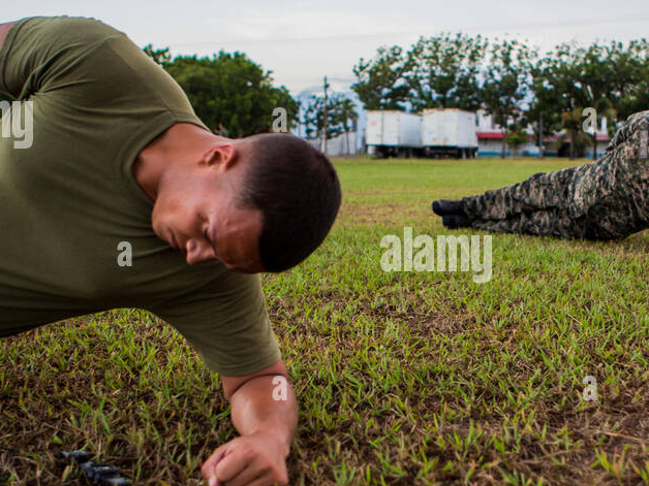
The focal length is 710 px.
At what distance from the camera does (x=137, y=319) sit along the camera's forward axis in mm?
3668

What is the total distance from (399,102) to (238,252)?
6286 centimetres

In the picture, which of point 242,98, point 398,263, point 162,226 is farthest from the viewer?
point 242,98

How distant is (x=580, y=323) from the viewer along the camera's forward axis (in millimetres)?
3288

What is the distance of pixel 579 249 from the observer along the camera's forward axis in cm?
546

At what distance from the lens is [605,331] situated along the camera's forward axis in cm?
316

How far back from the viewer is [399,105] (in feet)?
208

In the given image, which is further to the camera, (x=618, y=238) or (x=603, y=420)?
(x=618, y=238)

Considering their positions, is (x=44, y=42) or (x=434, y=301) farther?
(x=434, y=301)

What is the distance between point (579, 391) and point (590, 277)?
210cm

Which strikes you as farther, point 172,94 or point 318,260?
point 318,260

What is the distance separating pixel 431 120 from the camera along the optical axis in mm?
44898

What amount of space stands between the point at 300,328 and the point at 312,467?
1.49 m

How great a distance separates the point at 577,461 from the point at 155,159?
4.68 feet

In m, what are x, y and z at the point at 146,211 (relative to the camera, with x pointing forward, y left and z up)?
(1.99, 0.46, 0.08)

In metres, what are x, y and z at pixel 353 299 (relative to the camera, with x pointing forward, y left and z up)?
(4.00, -0.17, -0.32)

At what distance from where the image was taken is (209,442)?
7.21 feet

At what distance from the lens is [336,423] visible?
2.29m

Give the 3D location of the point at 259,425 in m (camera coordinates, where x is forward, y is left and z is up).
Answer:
(2.05, 0.18, -0.52)

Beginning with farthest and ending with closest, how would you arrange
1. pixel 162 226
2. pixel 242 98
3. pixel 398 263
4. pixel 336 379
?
pixel 242 98 → pixel 398 263 → pixel 336 379 → pixel 162 226

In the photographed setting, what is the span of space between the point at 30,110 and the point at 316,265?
9.95ft

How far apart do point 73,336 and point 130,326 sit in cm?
26

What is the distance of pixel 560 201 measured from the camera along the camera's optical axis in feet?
20.0
